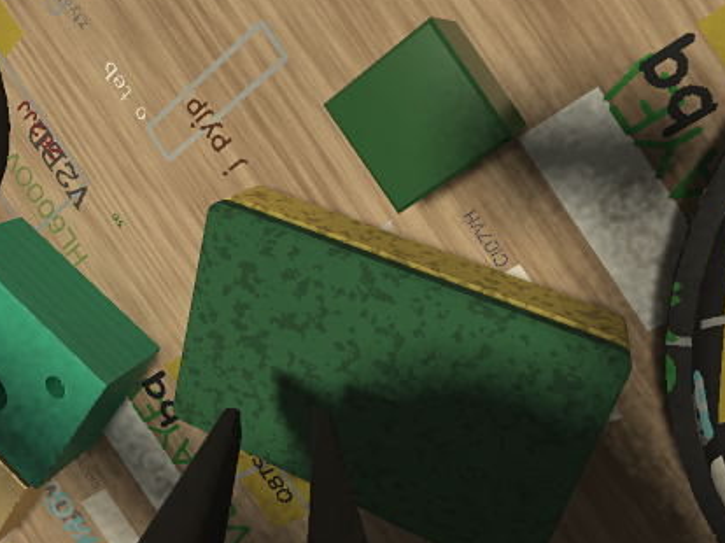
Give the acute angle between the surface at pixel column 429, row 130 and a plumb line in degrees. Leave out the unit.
90

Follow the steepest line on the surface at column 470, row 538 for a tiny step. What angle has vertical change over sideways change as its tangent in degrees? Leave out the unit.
0

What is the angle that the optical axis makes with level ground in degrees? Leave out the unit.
64

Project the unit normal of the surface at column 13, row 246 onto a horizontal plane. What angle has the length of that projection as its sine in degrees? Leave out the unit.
90

